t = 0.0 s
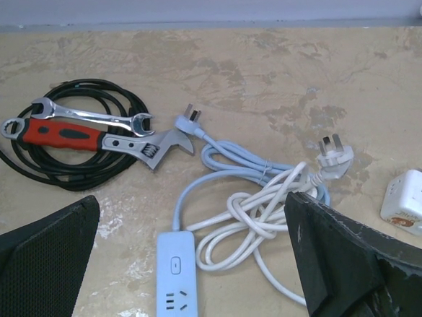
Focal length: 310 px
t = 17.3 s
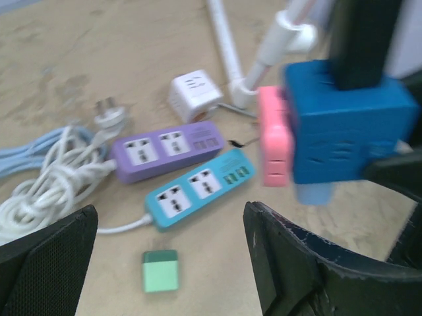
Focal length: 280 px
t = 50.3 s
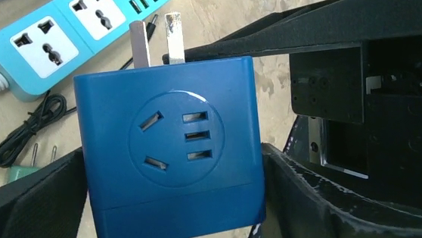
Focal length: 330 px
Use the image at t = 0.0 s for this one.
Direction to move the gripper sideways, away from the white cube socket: left.
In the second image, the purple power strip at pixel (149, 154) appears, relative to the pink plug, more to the left.
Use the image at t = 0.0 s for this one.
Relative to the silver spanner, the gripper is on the right.
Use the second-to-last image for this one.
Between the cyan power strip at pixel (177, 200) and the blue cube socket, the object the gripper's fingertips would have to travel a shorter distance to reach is the blue cube socket.
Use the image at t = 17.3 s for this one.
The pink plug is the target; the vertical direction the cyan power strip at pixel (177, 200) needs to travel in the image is up.
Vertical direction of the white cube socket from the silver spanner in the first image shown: down
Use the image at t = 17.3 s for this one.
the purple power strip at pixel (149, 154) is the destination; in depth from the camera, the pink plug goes farther
